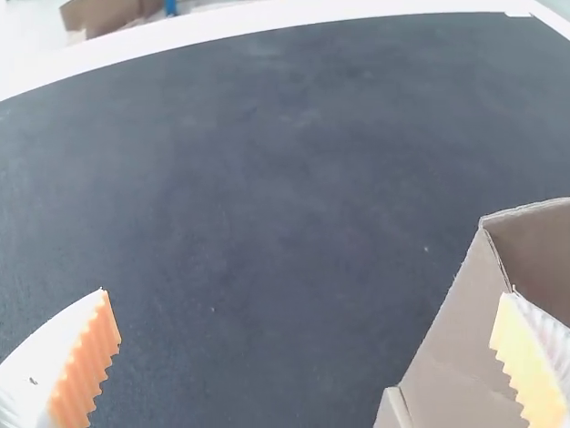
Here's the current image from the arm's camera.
the point at x=327, y=108 camera range ... 53.0 cm
farthest of the point at x=344, y=377 and the point at x=145, y=117 ... the point at x=145, y=117
the point at x=235, y=370 depth value ... 31.2 cm
depth to the point at x=250, y=326 ... 33.7 cm
the point at x=307, y=377 range from camera ... 30.7 cm
3D distance between the point at x=300, y=234 and the point at x=145, y=117 ... 25.3 cm
